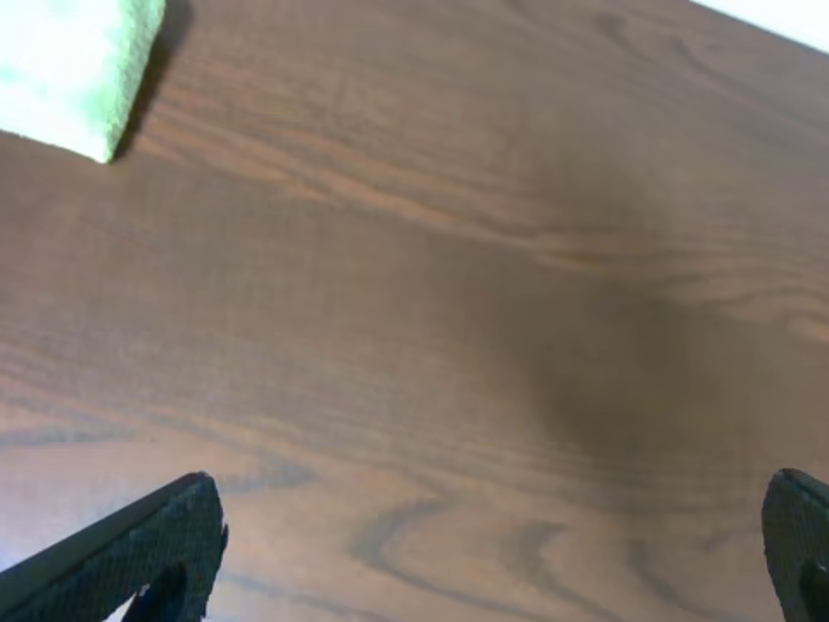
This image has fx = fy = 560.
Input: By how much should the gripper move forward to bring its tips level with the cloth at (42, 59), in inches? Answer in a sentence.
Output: The forward distance from the fingertips along the gripper's pointing direction to the cloth is 11.5 inches.
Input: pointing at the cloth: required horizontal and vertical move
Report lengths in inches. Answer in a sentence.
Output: The lateral and vertical move bringing the gripper in line with the cloth is 10.6 inches left and 2.7 inches up.
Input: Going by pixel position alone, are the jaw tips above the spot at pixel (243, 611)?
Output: Yes.
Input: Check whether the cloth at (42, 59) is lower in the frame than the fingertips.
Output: No.
